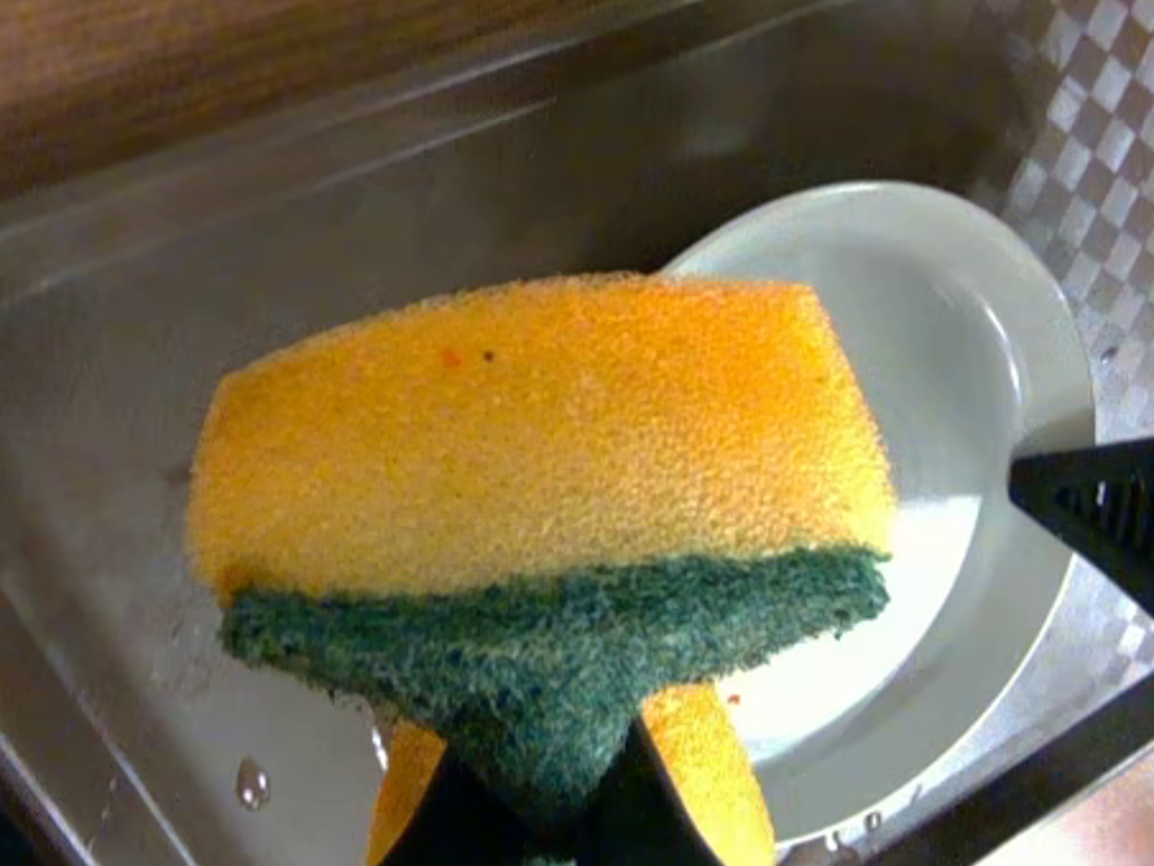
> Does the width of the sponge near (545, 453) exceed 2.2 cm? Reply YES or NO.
YES
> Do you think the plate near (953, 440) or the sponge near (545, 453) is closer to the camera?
the sponge
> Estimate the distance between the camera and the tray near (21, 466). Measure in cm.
about 16.8 cm
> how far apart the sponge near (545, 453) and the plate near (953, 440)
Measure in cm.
about 21.6 cm
